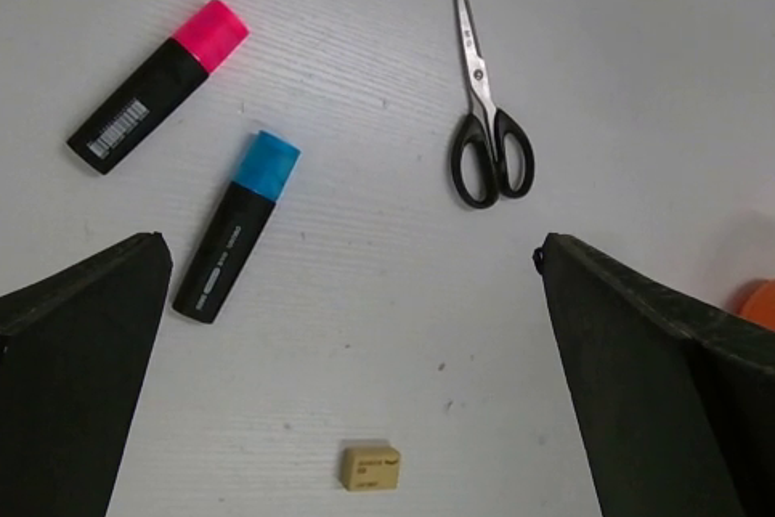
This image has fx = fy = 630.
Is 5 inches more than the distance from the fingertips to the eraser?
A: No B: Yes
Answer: A: No
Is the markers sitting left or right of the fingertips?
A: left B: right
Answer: A: left
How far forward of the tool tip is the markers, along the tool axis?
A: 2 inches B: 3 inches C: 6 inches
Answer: C: 6 inches
